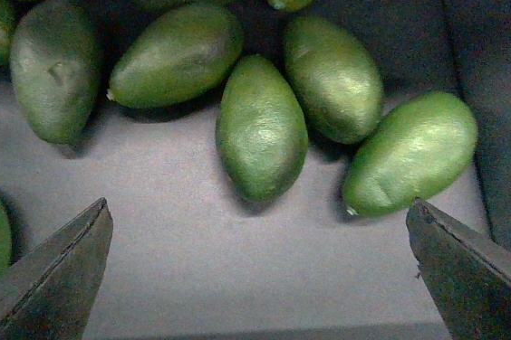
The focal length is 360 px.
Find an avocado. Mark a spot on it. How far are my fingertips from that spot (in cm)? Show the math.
Where the fingertips would meet: pixel (249, 208), depth ~ 10.0 cm
Avocado: pixel (262, 127), depth ~ 20.0 cm
Ahead = object depth - fingertip depth = 20.0 - 10.0 = 10.0 cm
Right of the fingertips ~ 1.5 cm
Down from the fingertips ~ -2.2 cm
Distance = sqrt(ahead**2 + right**2 + down**2) = sqrt(10.0**2 + 1.5**2 + (-2.2)**2) = 10.3 cm
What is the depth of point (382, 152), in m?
0.212
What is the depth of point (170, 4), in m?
0.242
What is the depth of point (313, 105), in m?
0.219
